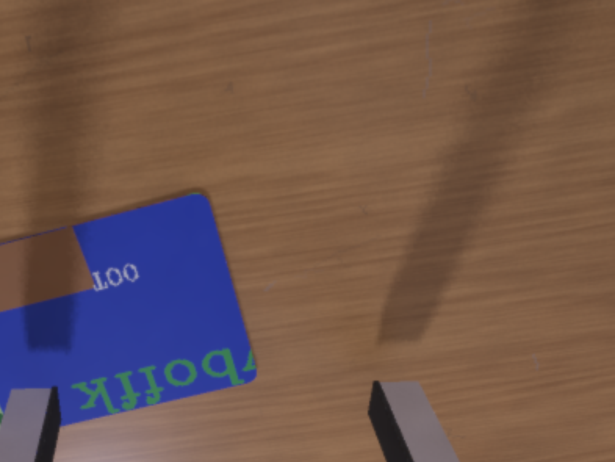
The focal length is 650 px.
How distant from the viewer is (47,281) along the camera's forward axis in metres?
0.14

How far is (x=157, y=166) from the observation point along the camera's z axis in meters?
0.14

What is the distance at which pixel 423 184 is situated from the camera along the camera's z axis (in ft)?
0.50

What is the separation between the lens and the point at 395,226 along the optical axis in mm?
155

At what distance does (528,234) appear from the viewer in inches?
6.40

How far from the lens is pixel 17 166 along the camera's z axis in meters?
0.13

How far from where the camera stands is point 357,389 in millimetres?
174

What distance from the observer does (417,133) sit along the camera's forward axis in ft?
0.48

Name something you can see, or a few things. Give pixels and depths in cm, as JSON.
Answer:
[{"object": "card", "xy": [68, 320], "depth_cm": 14.9}]
